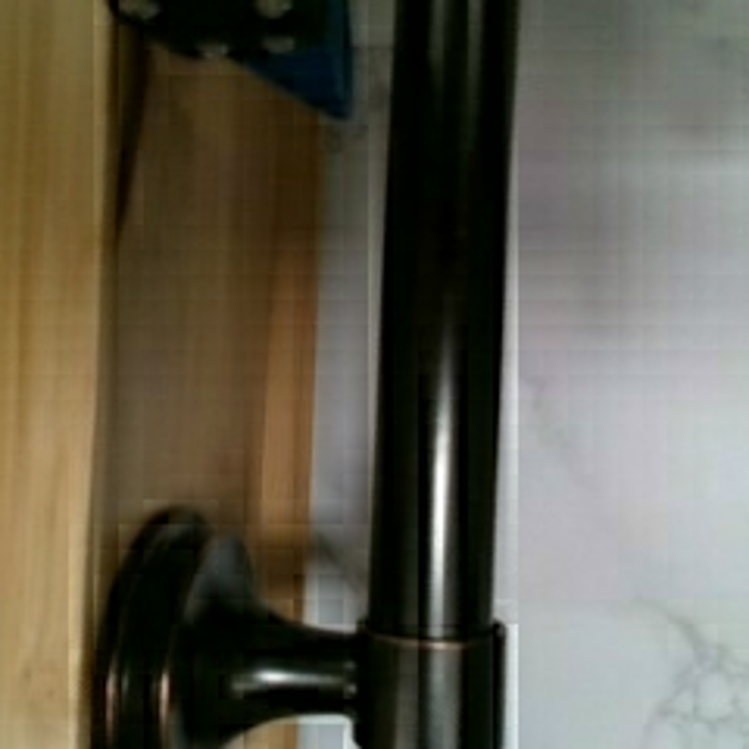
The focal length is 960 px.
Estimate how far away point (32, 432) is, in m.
0.12
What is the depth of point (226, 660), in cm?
15.6
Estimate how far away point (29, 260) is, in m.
0.12
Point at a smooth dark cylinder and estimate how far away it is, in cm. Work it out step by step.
Position in the image: (447, 191)
Opposite edges: (382, 316), (501, 321)
Apparent size = sqrt((501 - 382)^2 + (321 - 316)^2) = 119 px
Real size: about 2.0 cm
Distance from the camera = focal length * real size / apparent size = 960 * 2.0 / 119 = 16.1 cm
